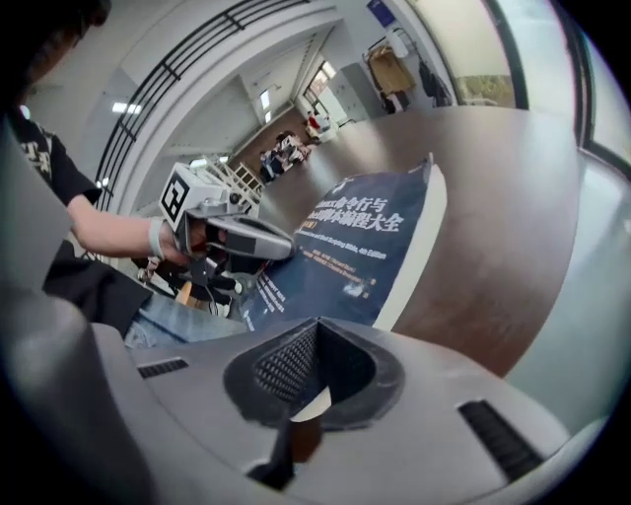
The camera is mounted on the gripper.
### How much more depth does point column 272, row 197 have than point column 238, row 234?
Approximately 52.2 cm

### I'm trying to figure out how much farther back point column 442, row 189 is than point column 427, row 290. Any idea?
Approximately 2.5 cm

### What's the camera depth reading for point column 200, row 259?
Approximately 17.1 cm

